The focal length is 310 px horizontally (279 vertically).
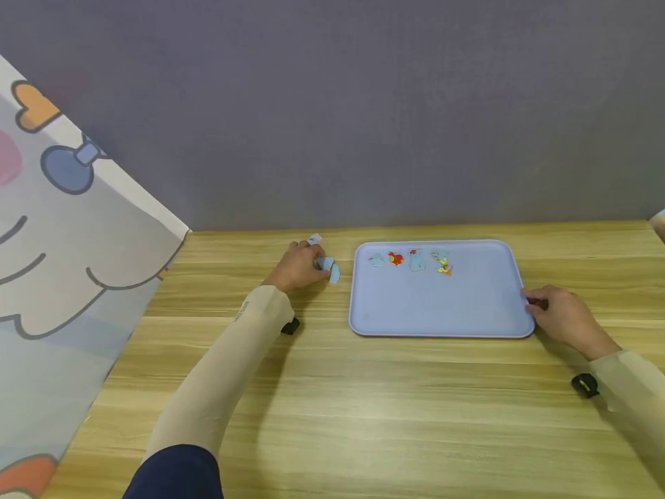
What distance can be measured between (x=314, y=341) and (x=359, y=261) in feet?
0.63

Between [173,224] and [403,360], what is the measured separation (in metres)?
0.57

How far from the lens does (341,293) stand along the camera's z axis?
601mm

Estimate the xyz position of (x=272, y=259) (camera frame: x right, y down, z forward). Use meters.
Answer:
(-0.126, 0.023, 0.678)

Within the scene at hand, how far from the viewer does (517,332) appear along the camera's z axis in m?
0.47

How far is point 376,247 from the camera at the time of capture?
25.18 inches

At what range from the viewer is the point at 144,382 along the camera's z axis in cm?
55.7

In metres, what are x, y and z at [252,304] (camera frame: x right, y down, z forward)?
(-0.118, 0.091, 0.475)

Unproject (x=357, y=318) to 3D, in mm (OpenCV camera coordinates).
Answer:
(45, 135, 551)

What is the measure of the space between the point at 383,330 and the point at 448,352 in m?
0.11

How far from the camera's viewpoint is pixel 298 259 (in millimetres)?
554

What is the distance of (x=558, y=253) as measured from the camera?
1.862 ft

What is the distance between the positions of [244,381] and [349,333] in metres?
0.19

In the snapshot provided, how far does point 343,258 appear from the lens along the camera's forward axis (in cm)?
64.1

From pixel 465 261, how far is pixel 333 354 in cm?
30.9

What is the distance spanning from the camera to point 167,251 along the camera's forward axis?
0.71 meters

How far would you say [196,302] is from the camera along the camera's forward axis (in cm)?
64.9
